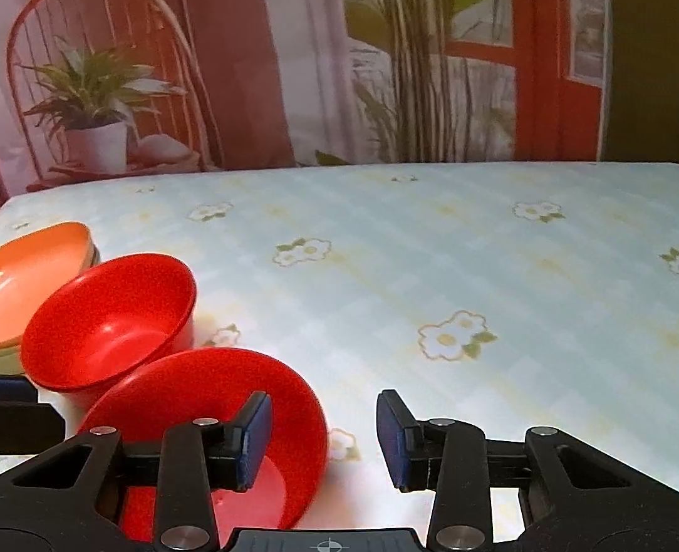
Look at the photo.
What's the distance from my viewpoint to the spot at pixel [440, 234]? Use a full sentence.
The spot at pixel [440, 234] is at a depth of 36.4 cm.

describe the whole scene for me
a black two-fingered gripper reaches in over a table covered with a pale, flower-patterned cloth. a few dishes sit on the left side while the right side is clear. behind the table there's a backdrop with a potted plant on a chair and a reddish door frame.

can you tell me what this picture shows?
it shows a robot gripper over a table with a flowery cloth and some colorful bowls on the left.

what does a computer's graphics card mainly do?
it renders the images that get shown on the screen.

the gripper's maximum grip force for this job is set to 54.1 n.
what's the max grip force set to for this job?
54.1 n

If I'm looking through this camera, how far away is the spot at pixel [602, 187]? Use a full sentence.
Looking through the camera, the spot at pixel [602, 187] is about 40.2 cm away.

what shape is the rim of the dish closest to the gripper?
it's round.

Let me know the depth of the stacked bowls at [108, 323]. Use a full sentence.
The depth of the stacked bowls at [108, 323] is 29.2 cm.

